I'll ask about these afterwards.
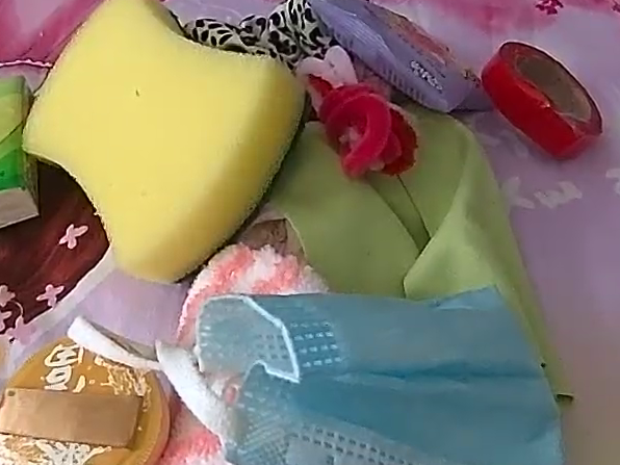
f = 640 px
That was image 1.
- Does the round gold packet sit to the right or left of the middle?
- left
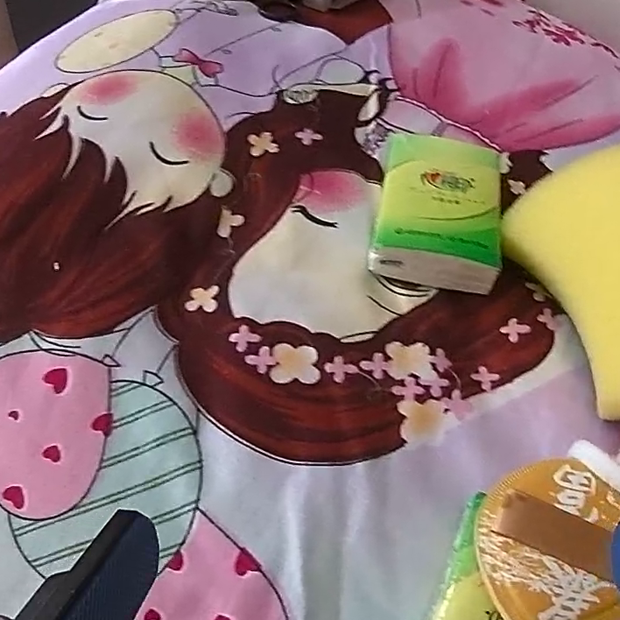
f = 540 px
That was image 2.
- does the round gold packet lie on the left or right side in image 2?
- right
